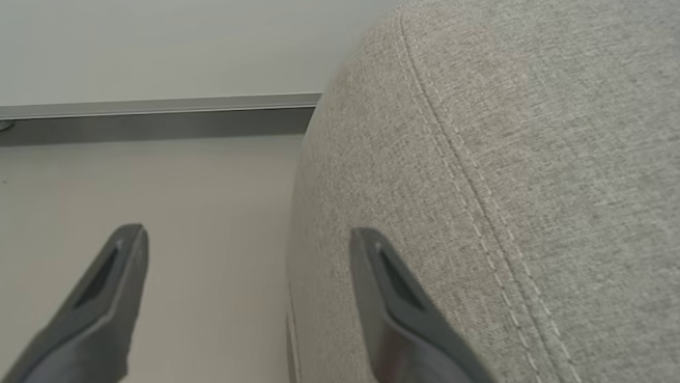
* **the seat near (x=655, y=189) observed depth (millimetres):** 171
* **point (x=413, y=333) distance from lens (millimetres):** 83
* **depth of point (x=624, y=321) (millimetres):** 148
